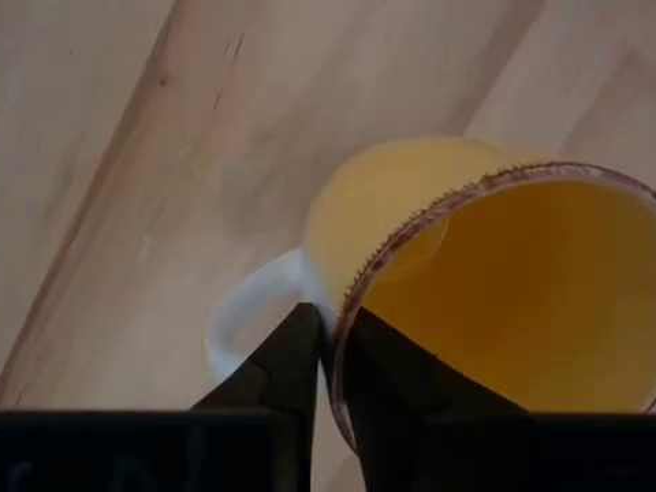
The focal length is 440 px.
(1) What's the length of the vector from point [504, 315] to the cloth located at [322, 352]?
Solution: The camera can't see the cloth from here.
